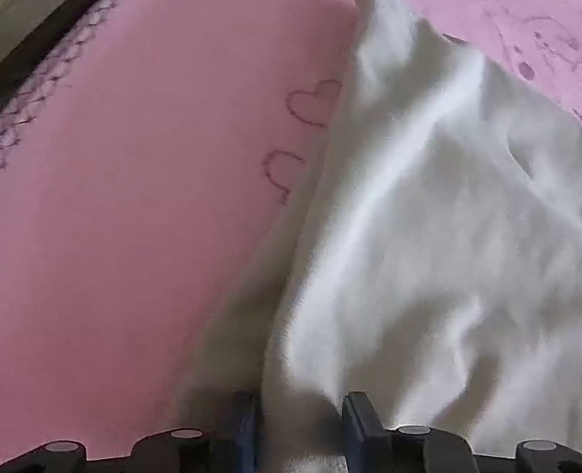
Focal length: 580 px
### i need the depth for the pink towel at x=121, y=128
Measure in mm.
~196mm

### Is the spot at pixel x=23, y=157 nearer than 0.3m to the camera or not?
yes

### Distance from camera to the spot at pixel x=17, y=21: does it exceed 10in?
no

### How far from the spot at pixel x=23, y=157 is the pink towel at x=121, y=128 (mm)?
~37mm

